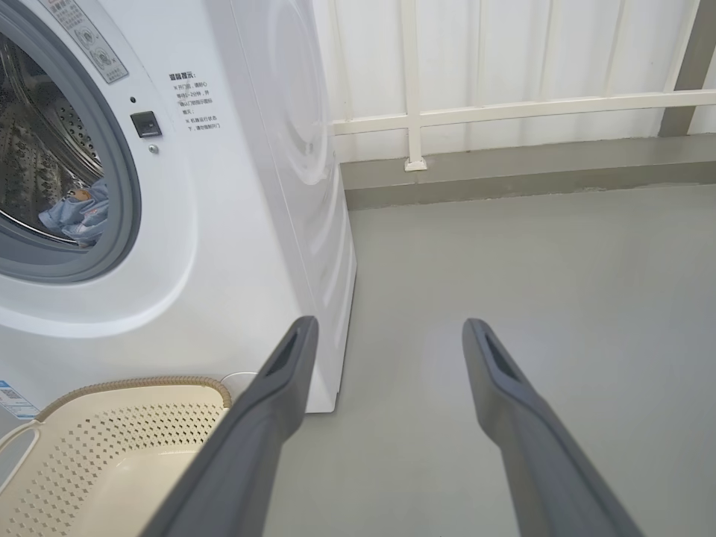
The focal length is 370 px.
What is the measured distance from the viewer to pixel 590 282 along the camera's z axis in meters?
0.754

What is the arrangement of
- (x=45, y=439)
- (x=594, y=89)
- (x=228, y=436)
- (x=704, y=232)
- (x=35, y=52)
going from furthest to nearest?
(x=594, y=89) → (x=704, y=232) → (x=45, y=439) → (x=35, y=52) → (x=228, y=436)

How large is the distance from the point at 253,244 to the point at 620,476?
53.2 cm

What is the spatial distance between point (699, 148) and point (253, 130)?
56.24 inches

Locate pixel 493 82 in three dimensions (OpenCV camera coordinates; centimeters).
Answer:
(41.1, -56.4, 107.5)

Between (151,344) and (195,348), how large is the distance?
59 mm

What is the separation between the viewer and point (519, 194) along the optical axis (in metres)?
1.157

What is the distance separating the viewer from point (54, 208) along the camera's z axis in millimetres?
495

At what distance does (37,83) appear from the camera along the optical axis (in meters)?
0.600

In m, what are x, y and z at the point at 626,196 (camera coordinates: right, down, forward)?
(0.809, -0.217, 1.045)

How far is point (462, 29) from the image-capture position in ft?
3.281

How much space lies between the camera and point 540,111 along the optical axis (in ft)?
3.477

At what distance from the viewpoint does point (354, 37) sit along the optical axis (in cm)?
101.4

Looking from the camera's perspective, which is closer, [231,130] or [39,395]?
[231,130]

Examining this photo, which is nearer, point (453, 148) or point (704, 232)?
point (704, 232)

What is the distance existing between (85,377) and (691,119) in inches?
69.81

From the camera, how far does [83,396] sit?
533mm

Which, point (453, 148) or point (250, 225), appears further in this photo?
point (453, 148)

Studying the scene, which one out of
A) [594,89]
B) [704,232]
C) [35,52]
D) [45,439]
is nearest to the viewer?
[35,52]

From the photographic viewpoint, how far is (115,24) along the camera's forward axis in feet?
0.942

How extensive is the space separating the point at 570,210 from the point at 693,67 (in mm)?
563

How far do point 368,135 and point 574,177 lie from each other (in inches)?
26.51

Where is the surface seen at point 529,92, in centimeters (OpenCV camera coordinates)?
(52.7, -53.9, 108.0)
